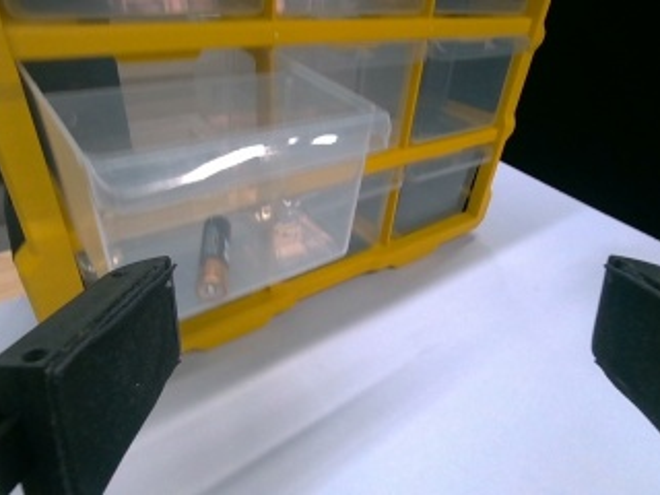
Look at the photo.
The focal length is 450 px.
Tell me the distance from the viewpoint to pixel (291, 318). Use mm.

357

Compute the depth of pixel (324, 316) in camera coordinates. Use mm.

364

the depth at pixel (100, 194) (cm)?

12.9

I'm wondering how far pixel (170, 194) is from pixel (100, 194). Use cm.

2.0

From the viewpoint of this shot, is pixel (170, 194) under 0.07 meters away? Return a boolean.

False

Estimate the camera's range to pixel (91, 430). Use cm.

6.6

